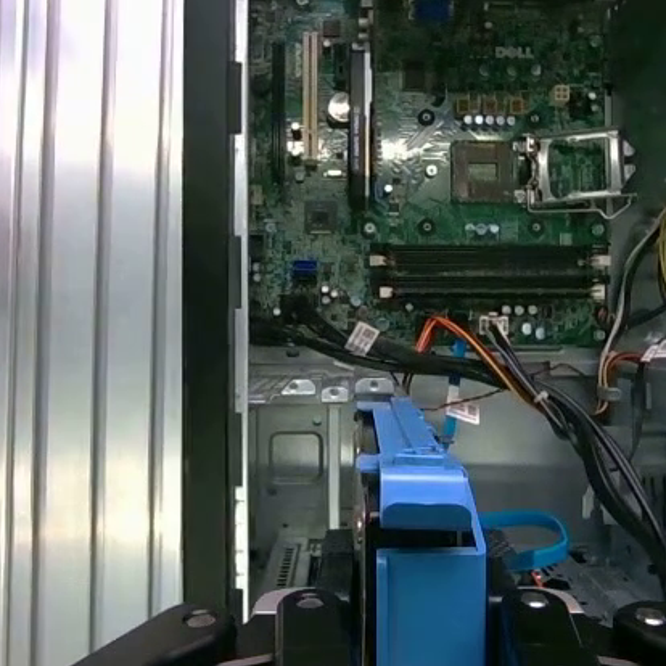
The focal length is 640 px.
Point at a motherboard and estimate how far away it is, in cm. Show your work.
Location: (431, 143)
Endpoints: (420, 326), (439, 1)
Span in the image = sqrt((439 - 420)^2 + (326 - 1)^2) = 326 px
Real span: about 22.0 cm
Depth = focal length * real span / span in the image = 640 * 22.0 / 326 = 43.2 cm
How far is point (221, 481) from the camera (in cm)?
26.8
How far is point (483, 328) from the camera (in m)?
0.41
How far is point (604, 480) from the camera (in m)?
0.33
